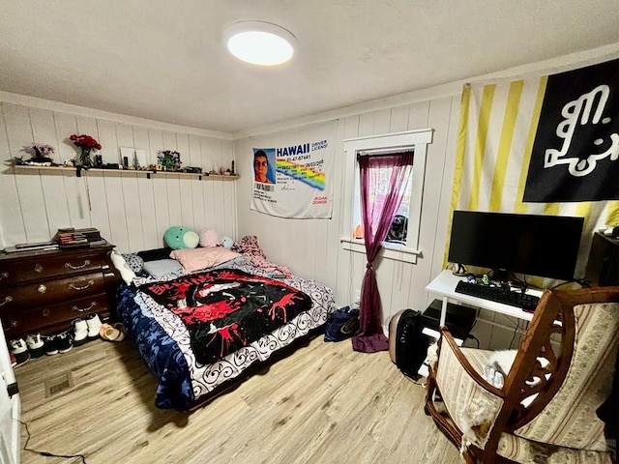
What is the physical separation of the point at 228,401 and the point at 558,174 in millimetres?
2603

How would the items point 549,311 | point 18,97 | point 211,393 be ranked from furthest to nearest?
point 18,97, point 211,393, point 549,311

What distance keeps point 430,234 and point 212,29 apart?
2020 millimetres

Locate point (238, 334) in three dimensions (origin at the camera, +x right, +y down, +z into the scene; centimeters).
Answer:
(-53, 76, 188)

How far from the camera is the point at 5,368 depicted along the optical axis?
1401 millimetres

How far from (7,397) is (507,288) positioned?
9.39ft

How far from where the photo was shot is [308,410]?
1.71 meters

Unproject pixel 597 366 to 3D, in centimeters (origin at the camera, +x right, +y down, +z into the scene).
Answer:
(96, 45, 85)

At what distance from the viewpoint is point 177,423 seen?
160 centimetres

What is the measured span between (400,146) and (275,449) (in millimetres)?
2350

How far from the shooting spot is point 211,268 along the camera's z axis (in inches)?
124

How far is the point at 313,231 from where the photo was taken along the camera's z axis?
3.00m

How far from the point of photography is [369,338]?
7.98 feet

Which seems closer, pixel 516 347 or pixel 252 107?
pixel 516 347

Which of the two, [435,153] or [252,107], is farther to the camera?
[252,107]

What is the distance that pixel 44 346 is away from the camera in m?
2.18

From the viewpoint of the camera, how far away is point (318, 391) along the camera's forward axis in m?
1.87

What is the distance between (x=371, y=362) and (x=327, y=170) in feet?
6.25

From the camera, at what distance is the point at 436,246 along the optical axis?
6.92 ft

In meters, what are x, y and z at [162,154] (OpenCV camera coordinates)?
(-1.86, -0.99, 3.21)

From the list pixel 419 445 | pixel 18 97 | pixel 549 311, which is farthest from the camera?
pixel 18 97

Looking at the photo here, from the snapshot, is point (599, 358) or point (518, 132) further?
point (518, 132)

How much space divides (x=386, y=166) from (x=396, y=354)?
1.63 metres
